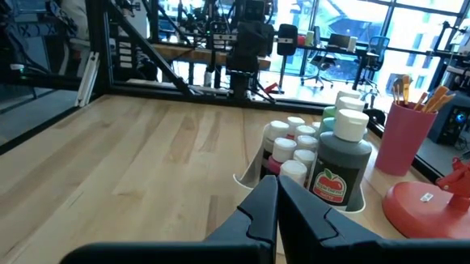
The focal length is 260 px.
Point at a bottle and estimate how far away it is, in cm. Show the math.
Position in the image: (344, 150)
Endpoints: (317, 153), (366, 164)
Span in pixels = sqrt((366 - 317)^2 + (164 - 153)^2) = 50 px
Actual span ≈ 4.5 cm
Distance = focal length * actual span / span in pixels = 260 * 4.5 / 50 = 23.4 cm
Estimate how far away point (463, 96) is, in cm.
297.3
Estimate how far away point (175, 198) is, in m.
0.36
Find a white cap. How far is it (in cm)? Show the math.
Position in the image: (351, 118)
Endpoints: (336, 121), (364, 129)
Span in pixels = sqrt((364 - 336)^2 + (129 - 121)^2) = 29 px
Actual span ≈ 2.5 cm
Distance = focal length * actual span / span in pixels = 260 * 2.5 / 29 = 22.4 cm
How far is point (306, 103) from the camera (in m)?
0.83
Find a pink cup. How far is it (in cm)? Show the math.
Position in the image: (408, 122)
Endpoints: (388, 173), (414, 110)
Span in pixels = sqrt((414 - 388)^2 + (173 - 110)^2) = 68 px
Actual span ≈ 12.7 cm
Distance = focal length * actual span / span in pixels = 260 * 12.7 / 68 = 48.6 cm
